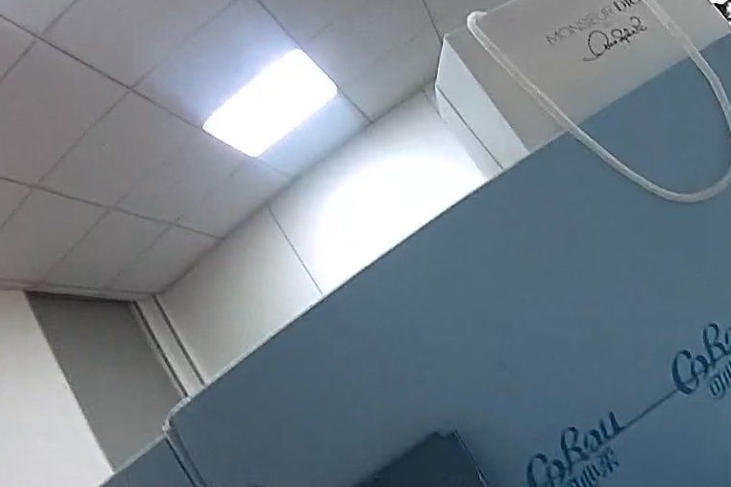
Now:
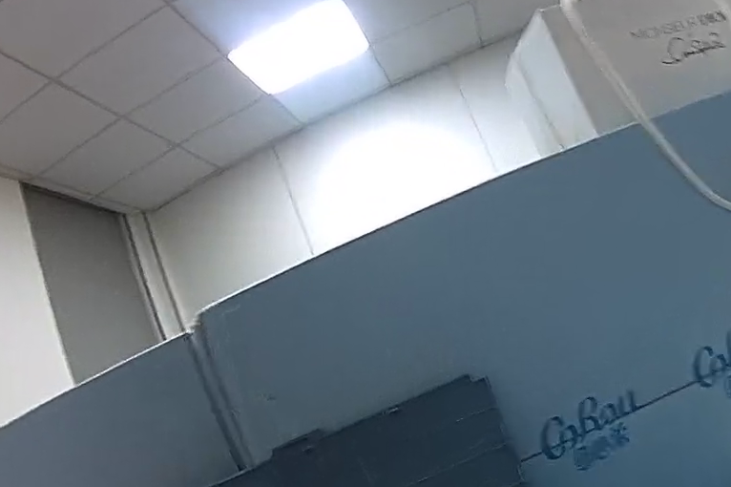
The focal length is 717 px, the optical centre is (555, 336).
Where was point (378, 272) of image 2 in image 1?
[330, 343]
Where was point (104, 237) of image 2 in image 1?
[120, 328]
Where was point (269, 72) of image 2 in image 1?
[246, 134]
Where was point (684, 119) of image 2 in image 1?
[616, 115]
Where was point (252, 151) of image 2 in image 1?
[247, 215]
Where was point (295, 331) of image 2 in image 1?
[262, 418]
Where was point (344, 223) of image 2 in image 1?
[351, 267]
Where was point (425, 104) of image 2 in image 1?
[407, 134]
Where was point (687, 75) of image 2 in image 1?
[612, 68]
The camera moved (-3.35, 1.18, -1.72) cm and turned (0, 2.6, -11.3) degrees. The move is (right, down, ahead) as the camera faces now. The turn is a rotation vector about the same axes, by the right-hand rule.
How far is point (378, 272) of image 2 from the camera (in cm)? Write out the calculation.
Same point in image 1: (330, 343)
Lens distortion: too large to triangulate
Estimated depth ~ 34.1 cm
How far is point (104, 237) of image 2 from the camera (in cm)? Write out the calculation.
Same point in image 1: (120, 328)
Lens distortion: too large to triangulate
Estimated depth ~ 344.8 cm
